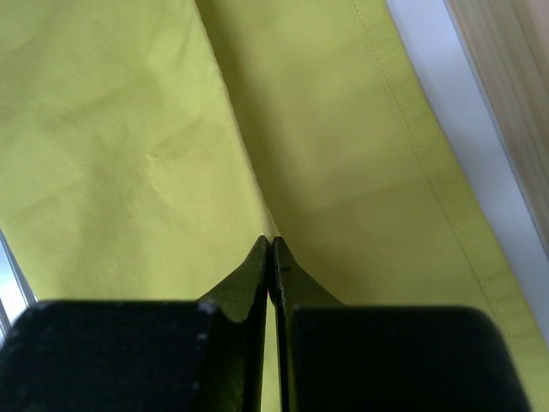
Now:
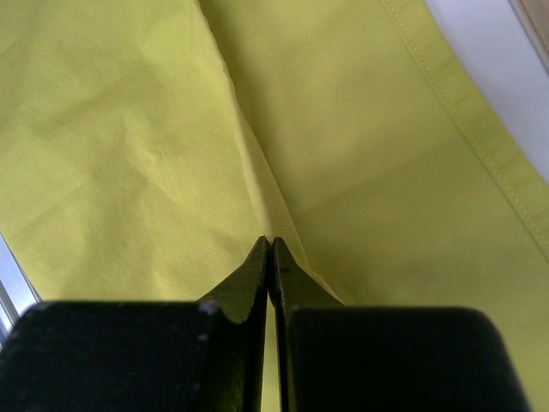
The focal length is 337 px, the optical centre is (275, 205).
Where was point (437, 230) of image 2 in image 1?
[395, 260]
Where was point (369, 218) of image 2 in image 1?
[336, 242]
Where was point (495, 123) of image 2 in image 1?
[454, 171]
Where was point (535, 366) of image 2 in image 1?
hidden
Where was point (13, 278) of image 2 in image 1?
[4, 258]
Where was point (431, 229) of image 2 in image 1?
[389, 258]
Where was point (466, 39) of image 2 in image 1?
[436, 95]
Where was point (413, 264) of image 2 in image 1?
[371, 288]
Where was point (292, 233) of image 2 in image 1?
hidden
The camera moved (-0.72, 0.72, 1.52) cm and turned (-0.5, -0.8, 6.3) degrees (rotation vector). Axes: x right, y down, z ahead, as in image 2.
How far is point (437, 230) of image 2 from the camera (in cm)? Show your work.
In image 1: (395, 260)
Lens distortion: small
Corrected for the turn = (395, 260) rotated by (0.5, 0.8, -6.3) degrees = (405, 243)
Disparity in x = 405 − 437 = -32 px
Pixels from centre = 405 − 275 = 130 px
Depth = (focal length × move right − pixels from centre × move ahead) ÷ disparity = (337 × (-0.72) − 130 × 1.52) ÷ (-32) = (-242.64 − 197.6) ÷ (-32) = -440.24 ÷ (-32) = 13.8 cm
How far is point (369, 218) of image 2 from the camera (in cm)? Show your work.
In image 1: (336, 242)
Lens distortion: small
Corrected for the turn = (336, 242) rotated by (0.5, 0.8, -6.3) degrees = (344, 232)
Disparity in x = 344 − 369 = -25 px
Pixels from centre = 344 − 275 = 69 px
Depth = (focal length × move right − pixels from centre × move ahead) ÷ disparity = (337 × (-0.72) − 69 × 1.52) ÷ (-25) = (-242.64 − 104.88) ÷ (-25) = -347.52 ÷ (-25) = 13.9 cm
